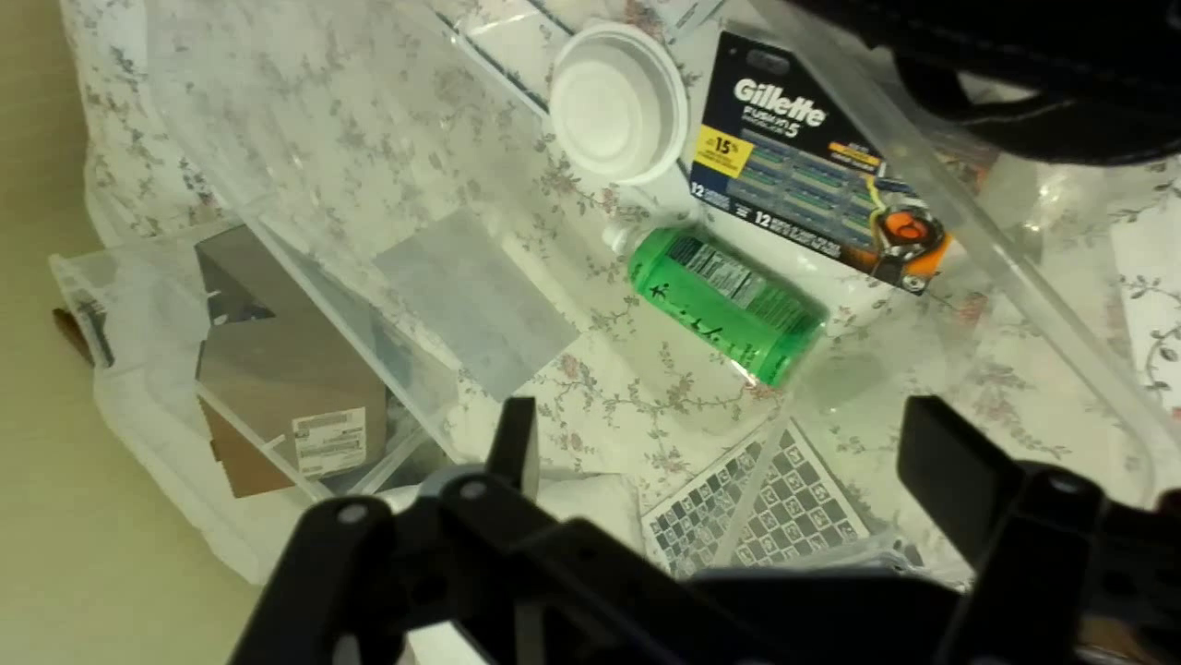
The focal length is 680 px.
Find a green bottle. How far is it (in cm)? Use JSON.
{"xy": [730, 299], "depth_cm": 50.8}
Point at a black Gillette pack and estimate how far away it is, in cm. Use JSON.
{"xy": [788, 157], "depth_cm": 45.0}
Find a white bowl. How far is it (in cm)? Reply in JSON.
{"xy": [615, 105], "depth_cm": 49.9}
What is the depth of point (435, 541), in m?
0.111
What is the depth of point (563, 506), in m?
0.743
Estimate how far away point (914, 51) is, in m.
0.144
